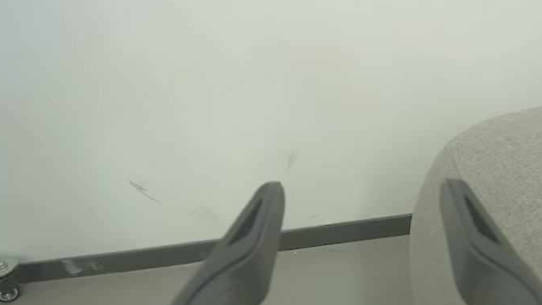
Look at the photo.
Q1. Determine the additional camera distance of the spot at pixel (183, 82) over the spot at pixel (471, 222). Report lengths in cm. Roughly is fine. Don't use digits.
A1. Fifty-eight centimetres

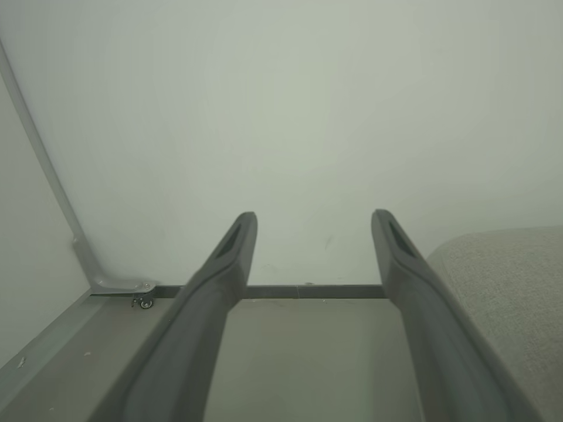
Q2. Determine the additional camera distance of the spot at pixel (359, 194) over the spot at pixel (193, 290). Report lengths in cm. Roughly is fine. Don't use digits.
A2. Sixty-three centimetres

